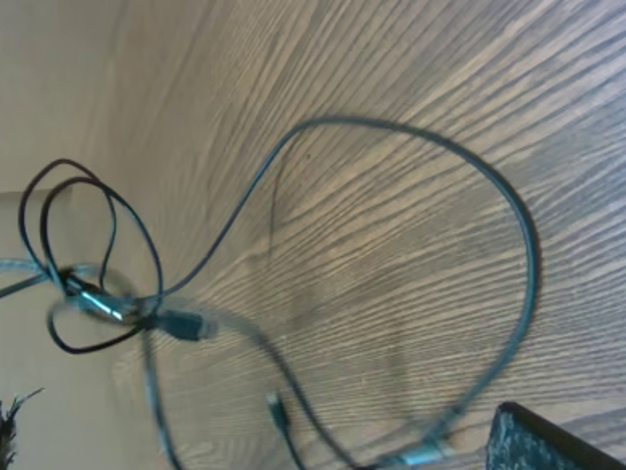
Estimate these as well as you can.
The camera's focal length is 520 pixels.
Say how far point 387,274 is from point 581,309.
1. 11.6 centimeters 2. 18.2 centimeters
1.
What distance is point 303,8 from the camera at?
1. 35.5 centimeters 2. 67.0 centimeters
1.
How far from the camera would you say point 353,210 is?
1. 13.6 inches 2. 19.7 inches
1.
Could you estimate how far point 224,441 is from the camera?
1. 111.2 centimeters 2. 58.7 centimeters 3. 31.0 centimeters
2.
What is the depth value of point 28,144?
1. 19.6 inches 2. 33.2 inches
2.
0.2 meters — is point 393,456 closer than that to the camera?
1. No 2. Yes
1.
